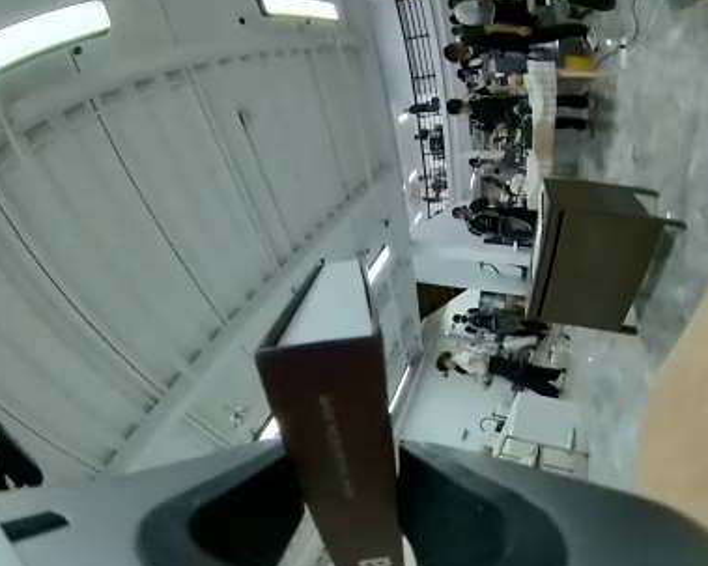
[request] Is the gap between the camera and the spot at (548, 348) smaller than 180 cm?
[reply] No.
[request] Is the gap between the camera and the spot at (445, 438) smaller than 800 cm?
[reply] Yes.
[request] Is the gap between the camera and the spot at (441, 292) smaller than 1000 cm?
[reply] Yes.
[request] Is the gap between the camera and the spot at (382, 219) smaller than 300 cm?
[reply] No.
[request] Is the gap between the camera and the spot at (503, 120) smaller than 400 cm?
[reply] Yes.
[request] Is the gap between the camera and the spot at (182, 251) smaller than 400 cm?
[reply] Yes.
